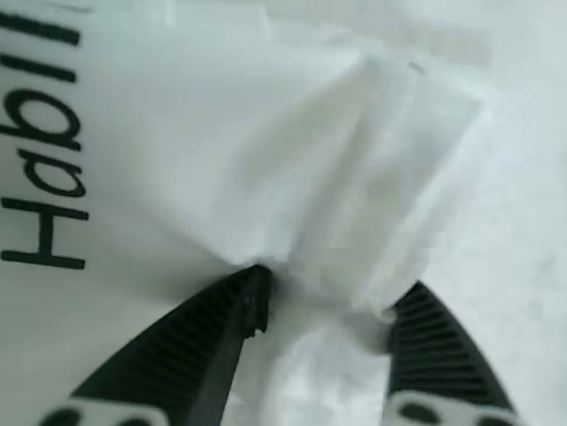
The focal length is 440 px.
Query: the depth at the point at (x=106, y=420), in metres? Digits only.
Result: 0.073
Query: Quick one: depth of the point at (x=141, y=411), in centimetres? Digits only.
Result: 7.5
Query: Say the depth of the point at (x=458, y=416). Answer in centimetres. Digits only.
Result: 7.6
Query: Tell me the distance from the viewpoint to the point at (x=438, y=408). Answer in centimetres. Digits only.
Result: 7.8
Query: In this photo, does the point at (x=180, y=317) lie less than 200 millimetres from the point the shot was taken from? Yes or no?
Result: yes
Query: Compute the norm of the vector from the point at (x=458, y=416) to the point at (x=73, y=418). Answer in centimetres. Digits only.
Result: 6.6
